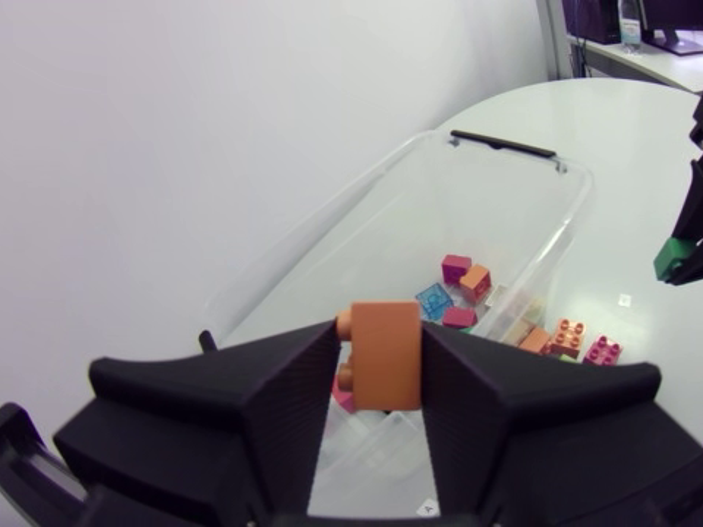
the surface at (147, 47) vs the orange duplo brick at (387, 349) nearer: the orange duplo brick at (387, 349)
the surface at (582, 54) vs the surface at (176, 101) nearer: the surface at (176, 101)
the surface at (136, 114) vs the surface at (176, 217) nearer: the surface at (136, 114)
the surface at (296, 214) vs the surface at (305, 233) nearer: the surface at (305, 233)
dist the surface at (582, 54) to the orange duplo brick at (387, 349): 1.443 meters
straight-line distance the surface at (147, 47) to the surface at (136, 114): 0.087 meters
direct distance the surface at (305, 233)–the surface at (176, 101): 0.262 meters
